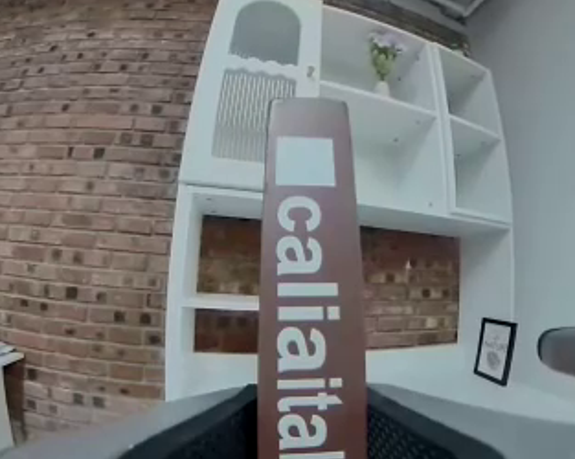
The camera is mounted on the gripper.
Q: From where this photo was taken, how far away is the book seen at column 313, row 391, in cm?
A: Approx. 8.5 centimetres
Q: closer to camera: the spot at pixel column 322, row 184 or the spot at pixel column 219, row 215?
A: The spot at pixel column 322, row 184
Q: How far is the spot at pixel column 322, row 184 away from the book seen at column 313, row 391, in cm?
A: Approx. 7.7 centimetres
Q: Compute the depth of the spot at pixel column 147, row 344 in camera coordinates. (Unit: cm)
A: Approx. 78.5 centimetres
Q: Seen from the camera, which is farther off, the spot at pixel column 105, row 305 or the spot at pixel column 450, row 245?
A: The spot at pixel column 450, row 245
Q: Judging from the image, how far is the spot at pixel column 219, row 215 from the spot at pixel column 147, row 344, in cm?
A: Approx. 46.6 centimetres
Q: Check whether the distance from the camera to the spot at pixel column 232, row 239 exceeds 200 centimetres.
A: Nope
